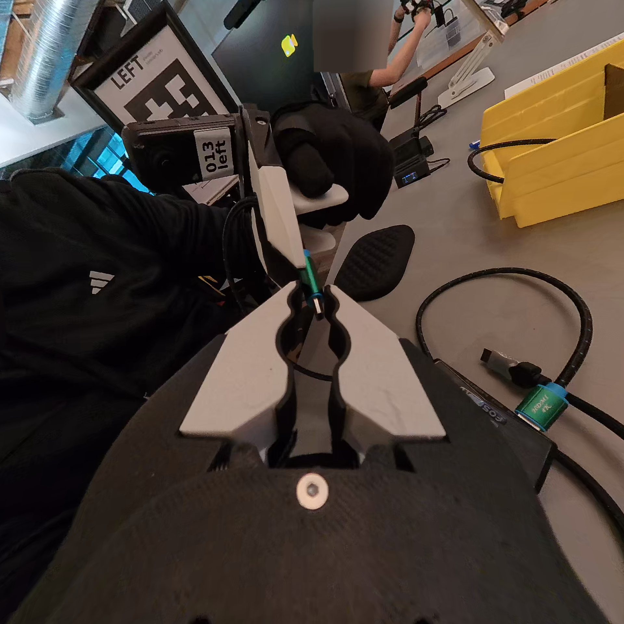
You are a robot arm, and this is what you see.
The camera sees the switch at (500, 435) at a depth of 6.4 centimetres.
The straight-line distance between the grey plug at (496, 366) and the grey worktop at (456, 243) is 22.8 centimetres.
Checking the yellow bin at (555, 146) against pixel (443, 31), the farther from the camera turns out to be pixel (443, 31).
